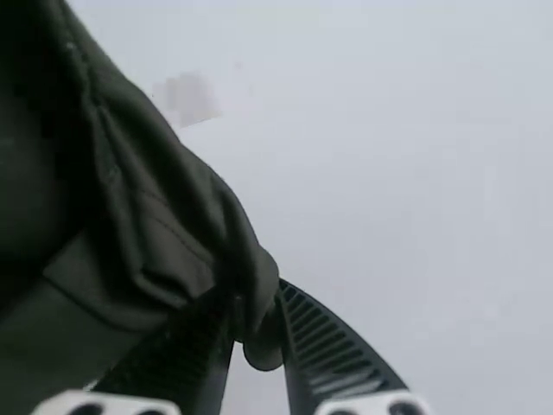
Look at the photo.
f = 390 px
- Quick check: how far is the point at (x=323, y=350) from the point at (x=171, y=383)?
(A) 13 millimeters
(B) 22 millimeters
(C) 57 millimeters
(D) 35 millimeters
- D
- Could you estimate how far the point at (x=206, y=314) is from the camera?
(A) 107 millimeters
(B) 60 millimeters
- A
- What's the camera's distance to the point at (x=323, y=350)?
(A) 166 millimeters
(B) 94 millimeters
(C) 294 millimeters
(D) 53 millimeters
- B
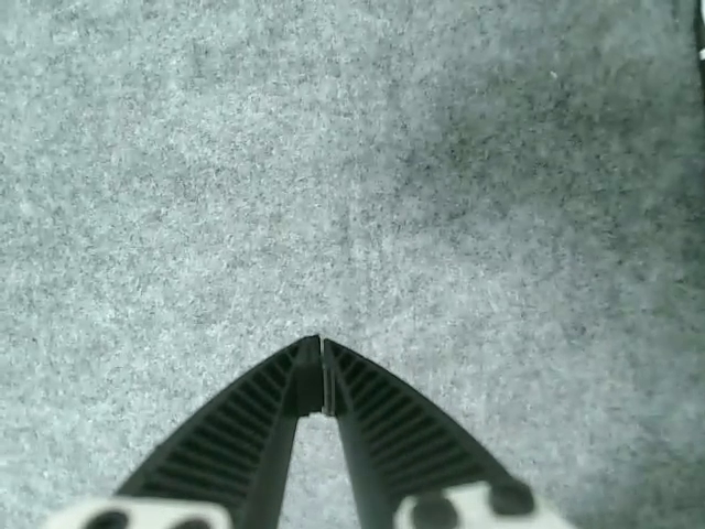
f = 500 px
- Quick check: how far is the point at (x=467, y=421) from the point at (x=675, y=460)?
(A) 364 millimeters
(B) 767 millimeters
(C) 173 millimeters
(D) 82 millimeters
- D
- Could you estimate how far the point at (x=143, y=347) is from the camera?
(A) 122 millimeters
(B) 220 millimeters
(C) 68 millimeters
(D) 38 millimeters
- B
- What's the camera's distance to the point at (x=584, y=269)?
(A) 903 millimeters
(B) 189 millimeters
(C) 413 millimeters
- B
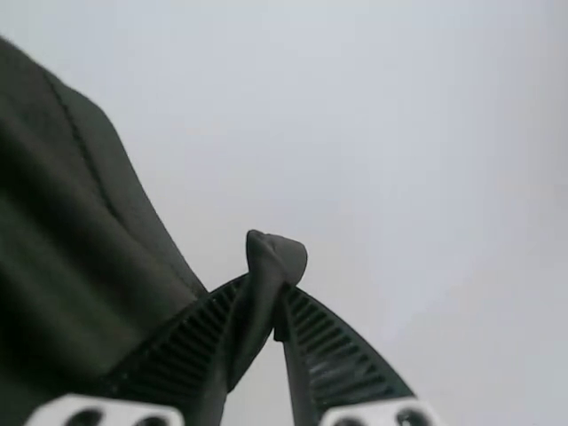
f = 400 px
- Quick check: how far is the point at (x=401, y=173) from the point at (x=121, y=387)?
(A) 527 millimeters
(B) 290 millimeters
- B
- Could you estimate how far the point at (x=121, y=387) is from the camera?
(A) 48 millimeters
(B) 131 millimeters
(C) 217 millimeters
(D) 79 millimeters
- D
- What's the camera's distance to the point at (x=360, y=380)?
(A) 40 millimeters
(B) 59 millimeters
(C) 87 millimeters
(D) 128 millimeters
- C
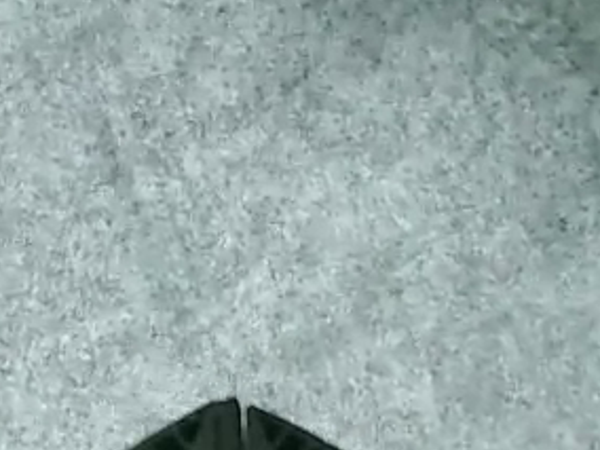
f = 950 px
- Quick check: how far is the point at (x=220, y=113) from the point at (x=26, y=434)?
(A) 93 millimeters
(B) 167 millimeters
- A
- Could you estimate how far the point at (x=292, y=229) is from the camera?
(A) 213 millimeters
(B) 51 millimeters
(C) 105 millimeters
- A
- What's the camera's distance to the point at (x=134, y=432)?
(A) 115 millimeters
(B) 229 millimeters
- B
